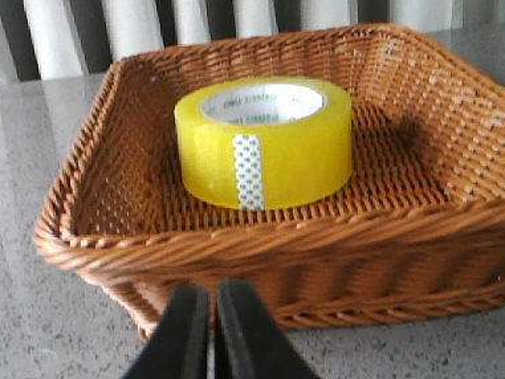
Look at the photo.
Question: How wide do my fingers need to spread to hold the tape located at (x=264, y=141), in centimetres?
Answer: I'd put it at 10.8 cm.

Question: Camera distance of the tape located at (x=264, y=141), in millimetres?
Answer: 366 mm from the camera.

